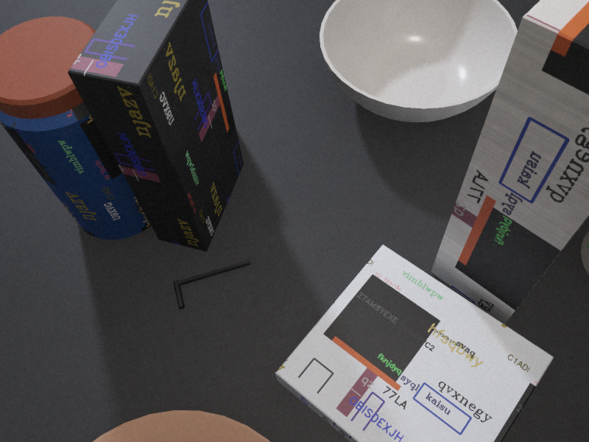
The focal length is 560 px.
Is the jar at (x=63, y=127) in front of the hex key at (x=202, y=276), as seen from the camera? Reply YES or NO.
YES.
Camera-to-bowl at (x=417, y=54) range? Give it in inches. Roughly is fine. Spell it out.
Twenty inches.
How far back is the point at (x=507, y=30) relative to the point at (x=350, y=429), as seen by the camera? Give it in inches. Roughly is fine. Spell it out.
Five inches.
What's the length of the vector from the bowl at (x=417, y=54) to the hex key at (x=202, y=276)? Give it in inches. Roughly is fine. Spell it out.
Eleven inches.
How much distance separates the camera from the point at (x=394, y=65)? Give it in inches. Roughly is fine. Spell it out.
Twenty inches.
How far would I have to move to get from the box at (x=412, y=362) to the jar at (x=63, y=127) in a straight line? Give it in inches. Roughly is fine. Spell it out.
Ten inches.
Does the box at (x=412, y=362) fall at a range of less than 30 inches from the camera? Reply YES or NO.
YES.
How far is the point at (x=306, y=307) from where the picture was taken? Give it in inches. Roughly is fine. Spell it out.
Fifteen inches.
